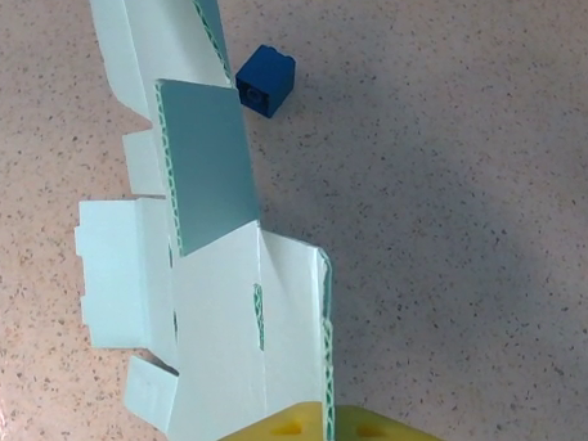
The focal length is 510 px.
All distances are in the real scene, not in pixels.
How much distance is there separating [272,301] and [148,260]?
0.192 m

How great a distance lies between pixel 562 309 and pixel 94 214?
333 mm

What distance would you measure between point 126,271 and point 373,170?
0.649 feet

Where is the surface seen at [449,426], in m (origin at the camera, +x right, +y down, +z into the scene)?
(0.103, 0.136, 0.320)

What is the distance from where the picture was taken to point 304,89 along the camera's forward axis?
42.7cm

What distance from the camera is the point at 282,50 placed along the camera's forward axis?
0.443 m

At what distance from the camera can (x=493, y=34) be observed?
1.524 ft

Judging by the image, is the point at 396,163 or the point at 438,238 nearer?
the point at 438,238

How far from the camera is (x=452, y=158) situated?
1.331 feet

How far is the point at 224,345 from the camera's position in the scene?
190 mm

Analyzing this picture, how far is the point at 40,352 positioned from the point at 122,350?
5.1 centimetres

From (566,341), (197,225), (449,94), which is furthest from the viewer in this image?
(449,94)

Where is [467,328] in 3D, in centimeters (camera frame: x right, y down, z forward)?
(12.3, 7.7, 34.8)

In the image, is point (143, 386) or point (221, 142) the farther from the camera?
point (143, 386)

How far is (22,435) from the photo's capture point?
12.13 inches

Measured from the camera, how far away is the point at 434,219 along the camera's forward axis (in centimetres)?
38.2

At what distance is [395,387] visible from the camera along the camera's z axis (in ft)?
1.080

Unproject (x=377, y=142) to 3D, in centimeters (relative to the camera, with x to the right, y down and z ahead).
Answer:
(6.8, -6.3, 40.9)

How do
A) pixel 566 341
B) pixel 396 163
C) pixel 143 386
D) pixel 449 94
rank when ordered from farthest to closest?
pixel 449 94, pixel 396 163, pixel 566 341, pixel 143 386

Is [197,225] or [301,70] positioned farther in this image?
[301,70]

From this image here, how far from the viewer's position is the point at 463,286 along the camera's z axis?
0.361 metres

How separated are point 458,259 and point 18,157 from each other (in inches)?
13.24

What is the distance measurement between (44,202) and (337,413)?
347mm
